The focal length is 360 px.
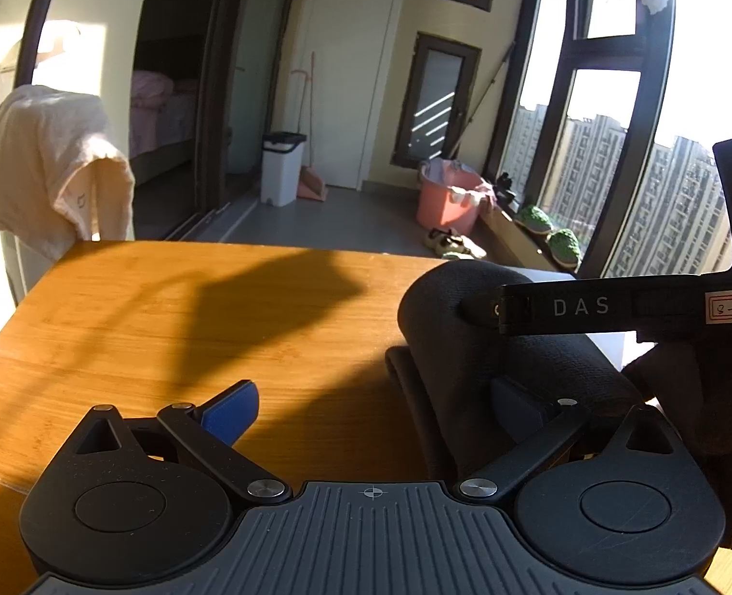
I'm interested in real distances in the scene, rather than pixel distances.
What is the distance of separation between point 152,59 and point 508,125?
2.198 metres

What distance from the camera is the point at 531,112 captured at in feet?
6.323

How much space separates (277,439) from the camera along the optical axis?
0.560 ft

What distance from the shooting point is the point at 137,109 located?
4.493 feet

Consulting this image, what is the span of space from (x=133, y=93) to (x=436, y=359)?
73.83 inches

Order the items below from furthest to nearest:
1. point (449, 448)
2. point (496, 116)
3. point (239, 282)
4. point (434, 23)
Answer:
point (496, 116) → point (434, 23) → point (239, 282) → point (449, 448)

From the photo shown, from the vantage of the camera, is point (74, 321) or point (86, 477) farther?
point (74, 321)

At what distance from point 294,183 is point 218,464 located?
2.084m

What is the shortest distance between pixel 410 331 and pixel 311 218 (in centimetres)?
177.3

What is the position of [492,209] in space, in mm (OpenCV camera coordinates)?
(721, -506, 1937)

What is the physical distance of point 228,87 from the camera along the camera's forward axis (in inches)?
50.84

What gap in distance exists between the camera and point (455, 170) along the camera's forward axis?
2098 millimetres

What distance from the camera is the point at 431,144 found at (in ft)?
7.584

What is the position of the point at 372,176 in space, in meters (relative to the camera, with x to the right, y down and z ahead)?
(0.046, -0.839, 2.418)

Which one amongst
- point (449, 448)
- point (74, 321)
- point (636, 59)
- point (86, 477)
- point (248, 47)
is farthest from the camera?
point (248, 47)

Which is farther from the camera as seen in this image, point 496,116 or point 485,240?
point 496,116

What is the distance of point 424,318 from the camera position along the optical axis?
181 mm

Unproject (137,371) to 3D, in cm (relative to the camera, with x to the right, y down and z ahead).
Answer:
(-13.8, 4.5, 18.3)

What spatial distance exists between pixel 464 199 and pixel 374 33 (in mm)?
1257

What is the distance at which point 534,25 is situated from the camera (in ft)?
5.561

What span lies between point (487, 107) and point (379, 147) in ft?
2.661

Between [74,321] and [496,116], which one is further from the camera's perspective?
[496,116]

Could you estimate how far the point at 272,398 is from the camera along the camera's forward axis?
0.193 meters
